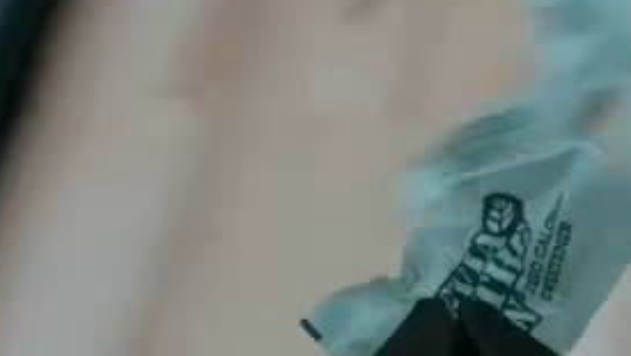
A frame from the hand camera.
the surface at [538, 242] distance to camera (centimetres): 11
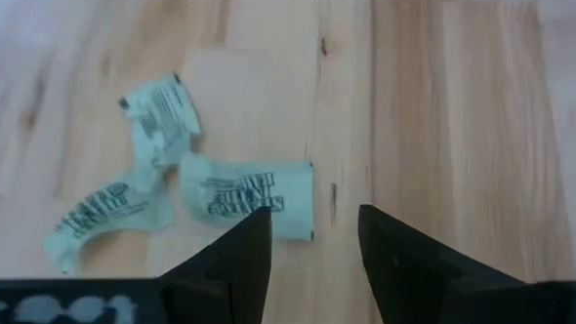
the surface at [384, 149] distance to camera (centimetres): 14
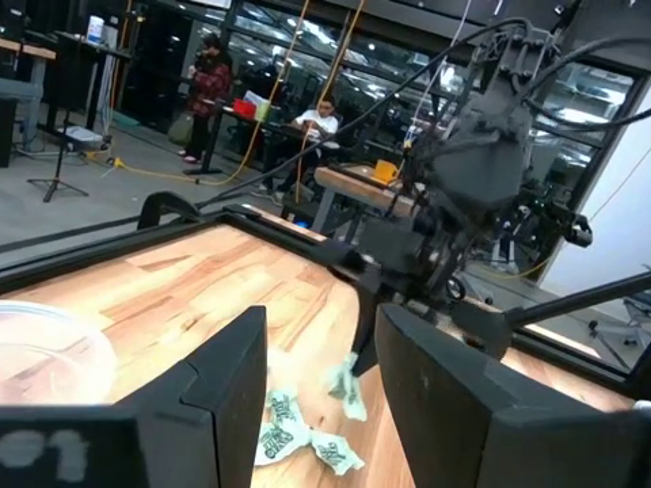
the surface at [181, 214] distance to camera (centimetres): 72
